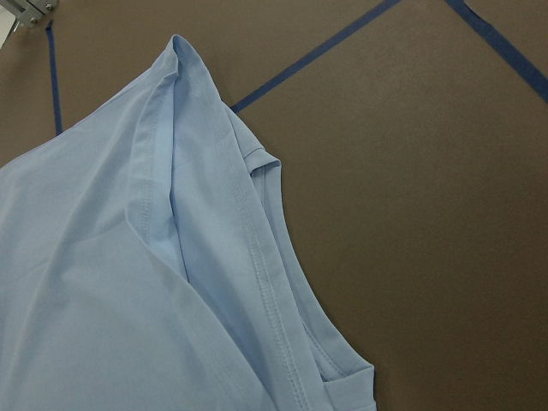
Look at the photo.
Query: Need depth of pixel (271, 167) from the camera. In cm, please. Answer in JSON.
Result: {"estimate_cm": 31.0}
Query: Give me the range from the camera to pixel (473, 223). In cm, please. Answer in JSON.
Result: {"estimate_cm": 23.2}
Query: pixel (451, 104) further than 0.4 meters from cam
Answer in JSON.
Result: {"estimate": false}
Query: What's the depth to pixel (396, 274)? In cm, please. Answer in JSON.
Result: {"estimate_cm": 24.2}
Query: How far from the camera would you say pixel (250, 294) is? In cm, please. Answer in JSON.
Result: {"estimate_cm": 27.9}
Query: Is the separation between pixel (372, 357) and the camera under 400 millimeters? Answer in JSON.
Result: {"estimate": true}
